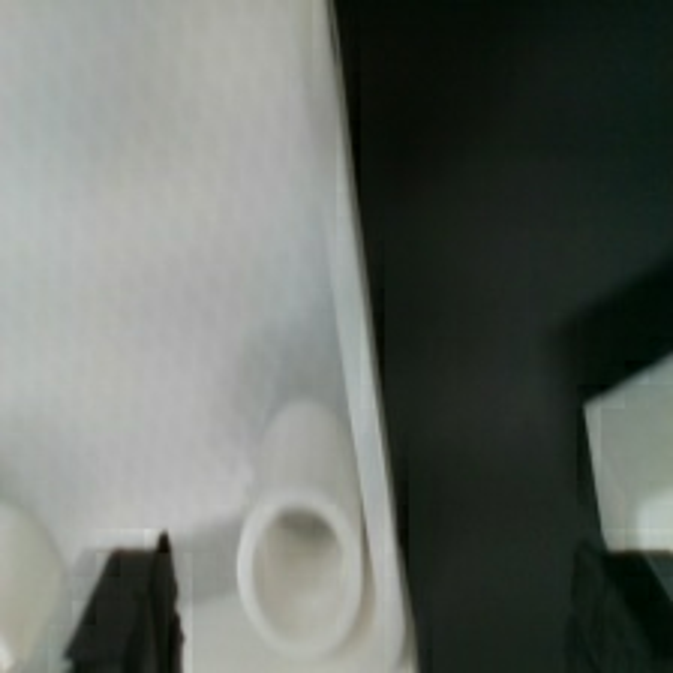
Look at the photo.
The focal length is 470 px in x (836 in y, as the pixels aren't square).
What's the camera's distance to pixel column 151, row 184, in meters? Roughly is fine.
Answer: ~0.13 meters
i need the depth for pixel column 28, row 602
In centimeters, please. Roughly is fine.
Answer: ~14 centimeters
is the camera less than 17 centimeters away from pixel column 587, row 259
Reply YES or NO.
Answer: YES
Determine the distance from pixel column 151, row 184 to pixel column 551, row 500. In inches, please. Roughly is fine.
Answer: ~5 inches
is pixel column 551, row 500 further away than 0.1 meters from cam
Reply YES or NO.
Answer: YES
